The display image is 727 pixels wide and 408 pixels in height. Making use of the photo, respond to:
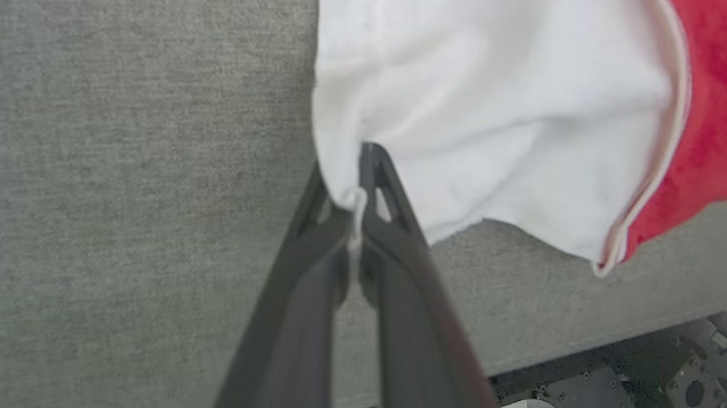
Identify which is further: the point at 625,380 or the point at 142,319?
the point at 625,380

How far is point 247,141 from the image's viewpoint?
0.401ft

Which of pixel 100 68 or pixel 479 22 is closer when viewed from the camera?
pixel 100 68

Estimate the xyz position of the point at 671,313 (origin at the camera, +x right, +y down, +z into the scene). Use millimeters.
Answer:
(115, 41, 198)

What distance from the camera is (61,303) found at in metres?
0.119

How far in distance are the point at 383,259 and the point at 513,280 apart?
0.318 ft

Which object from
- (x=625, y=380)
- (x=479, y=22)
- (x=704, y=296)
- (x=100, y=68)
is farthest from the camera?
(x=625, y=380)

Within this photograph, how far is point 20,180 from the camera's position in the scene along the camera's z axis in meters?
0.107

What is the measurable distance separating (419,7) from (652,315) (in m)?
0.148

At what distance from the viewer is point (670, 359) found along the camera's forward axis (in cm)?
38.7

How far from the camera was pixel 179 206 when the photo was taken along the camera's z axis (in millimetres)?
121

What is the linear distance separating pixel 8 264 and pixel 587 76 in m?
0.152

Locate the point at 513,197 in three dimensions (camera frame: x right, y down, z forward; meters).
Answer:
(0.044, -0.002, 0.150)

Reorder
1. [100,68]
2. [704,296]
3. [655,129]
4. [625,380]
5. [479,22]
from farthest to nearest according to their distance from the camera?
[625,380]
[704,296]
[655,129]
[479,22]
[100,68]

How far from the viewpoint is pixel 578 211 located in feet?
0.517

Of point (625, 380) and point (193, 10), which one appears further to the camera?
point (625, 380)

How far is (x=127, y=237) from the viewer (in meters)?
0.119

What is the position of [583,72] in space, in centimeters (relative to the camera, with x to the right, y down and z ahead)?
(5.9, -3.6, 13.2)

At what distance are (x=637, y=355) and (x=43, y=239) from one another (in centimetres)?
40.9

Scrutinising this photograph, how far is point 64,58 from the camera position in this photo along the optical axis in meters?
0.102

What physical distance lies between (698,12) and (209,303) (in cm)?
17.4

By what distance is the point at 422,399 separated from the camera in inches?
2.50

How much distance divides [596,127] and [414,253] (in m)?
0.094
